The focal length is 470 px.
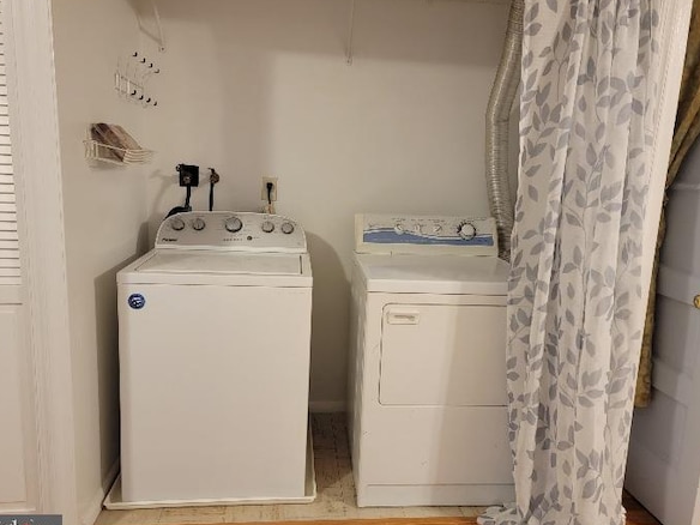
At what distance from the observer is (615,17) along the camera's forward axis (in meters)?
1.36

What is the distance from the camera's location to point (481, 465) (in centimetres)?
181

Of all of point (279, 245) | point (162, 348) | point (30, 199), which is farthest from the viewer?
point (279, 245)

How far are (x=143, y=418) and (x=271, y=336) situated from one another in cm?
55

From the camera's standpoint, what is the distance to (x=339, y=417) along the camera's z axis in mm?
2509

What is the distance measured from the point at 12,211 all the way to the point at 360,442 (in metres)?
1.37

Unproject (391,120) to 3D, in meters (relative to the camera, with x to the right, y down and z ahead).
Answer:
(0.21, -0.71, 2.34)

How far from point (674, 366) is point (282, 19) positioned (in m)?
2.19

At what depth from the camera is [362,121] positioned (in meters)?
2.33

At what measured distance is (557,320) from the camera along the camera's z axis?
1.53m

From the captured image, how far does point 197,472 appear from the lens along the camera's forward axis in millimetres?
1761

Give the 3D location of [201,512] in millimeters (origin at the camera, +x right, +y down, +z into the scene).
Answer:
(-550, 927, 1771)

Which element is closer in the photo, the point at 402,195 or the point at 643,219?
the point at 643,219

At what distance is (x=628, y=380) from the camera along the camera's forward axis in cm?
148

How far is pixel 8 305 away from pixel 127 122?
0.92 meters

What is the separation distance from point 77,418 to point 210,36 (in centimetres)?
171

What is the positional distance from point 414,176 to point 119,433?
1779mm

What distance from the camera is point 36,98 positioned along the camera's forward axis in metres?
1.33

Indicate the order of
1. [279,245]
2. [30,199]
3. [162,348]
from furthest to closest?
1. [279,245]
2. [162,348]
3. [30,199]

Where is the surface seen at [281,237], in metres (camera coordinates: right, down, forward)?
(-0.31, -0.11, 2.15)

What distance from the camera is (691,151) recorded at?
169cm

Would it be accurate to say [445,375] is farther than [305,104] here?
No

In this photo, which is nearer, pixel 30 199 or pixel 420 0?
pixel 30 199
